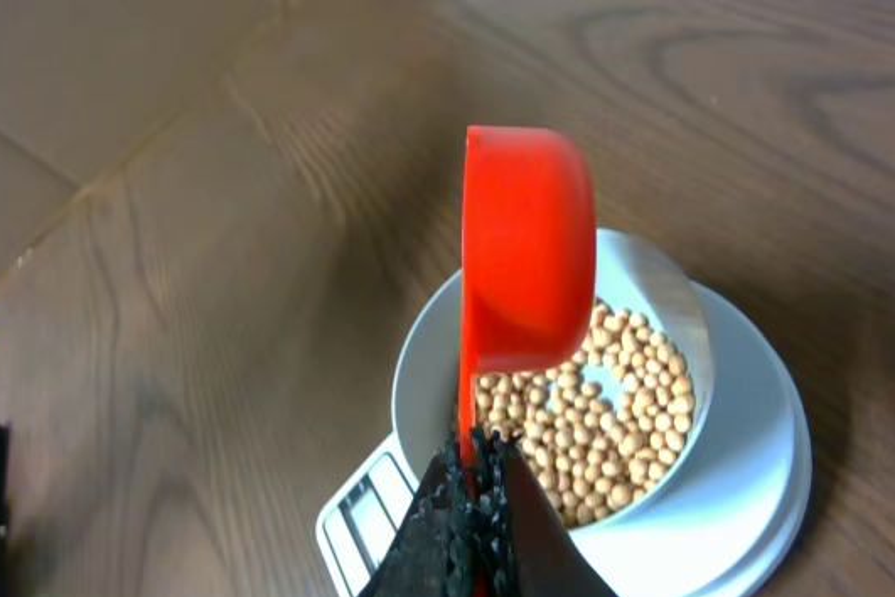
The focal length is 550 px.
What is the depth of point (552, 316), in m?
0.12
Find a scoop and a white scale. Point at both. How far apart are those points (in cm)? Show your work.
Scoop: pixel (528, 196), depth ≈ 11.8 cm
White scale: pixel (696, 550), depth ≈ 18.5 cm
Difference in the image plane ≈ 12.6 cm
Depth difference = 18.5 − 11.8 = 6.7 cm
Distance = √(difference in the image plane² + depth difference²) = √(12.6² + 6.7²) = 14.3 cm
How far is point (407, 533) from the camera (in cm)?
7.2
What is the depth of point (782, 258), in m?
0.26
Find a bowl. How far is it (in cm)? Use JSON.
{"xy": [641, 284], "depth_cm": 21.0}
